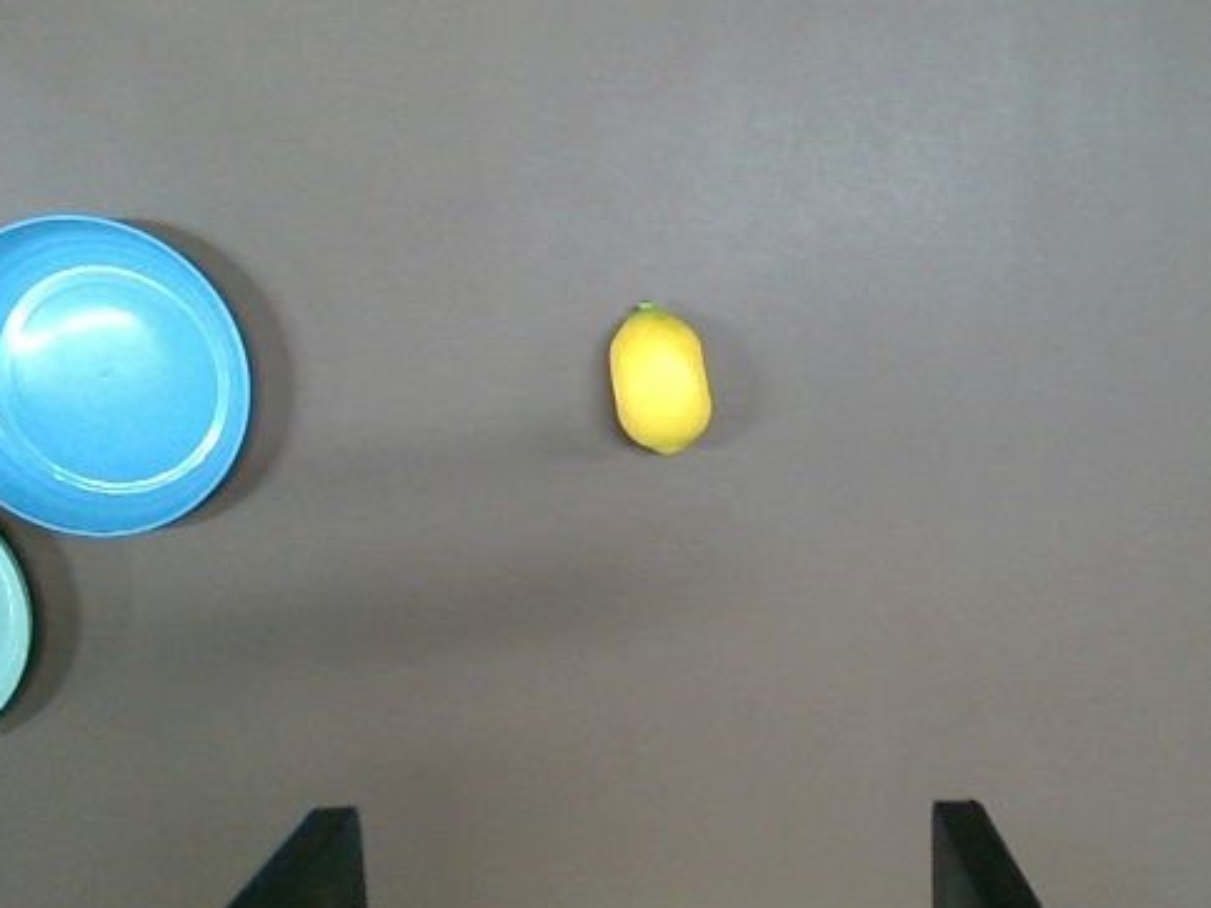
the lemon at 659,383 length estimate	9.0 centimeters
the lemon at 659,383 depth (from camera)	56.3 centimeters
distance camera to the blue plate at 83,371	60.4 centimeters
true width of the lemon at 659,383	5.6 centimeters
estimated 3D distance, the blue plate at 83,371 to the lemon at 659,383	36.8 centimeters
